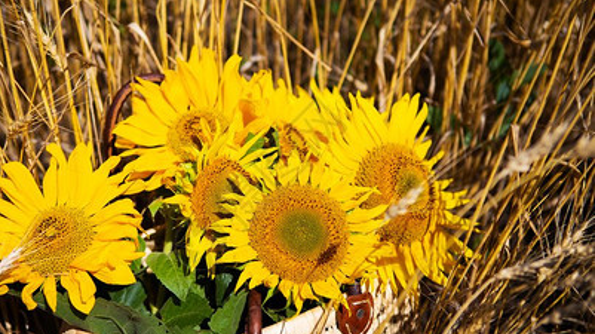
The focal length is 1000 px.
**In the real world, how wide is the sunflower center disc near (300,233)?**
8.9 centimetres.

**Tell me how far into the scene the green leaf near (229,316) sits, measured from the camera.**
98.5 centimetres.

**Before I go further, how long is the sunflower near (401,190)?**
20.4 centimetres.

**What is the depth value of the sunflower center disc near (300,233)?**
93.9 centimetres.

